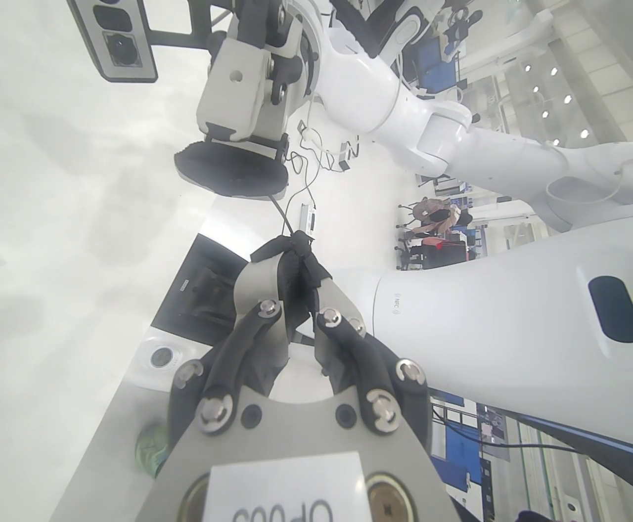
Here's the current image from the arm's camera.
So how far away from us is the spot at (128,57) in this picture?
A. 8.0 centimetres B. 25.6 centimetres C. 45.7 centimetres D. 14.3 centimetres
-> D
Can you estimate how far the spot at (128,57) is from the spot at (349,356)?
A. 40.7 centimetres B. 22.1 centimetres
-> B
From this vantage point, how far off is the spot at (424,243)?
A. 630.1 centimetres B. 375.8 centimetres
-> B
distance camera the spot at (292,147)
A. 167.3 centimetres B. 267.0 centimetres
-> A
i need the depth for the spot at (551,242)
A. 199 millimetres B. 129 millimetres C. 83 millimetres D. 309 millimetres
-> D
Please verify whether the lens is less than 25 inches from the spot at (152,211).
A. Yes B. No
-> A
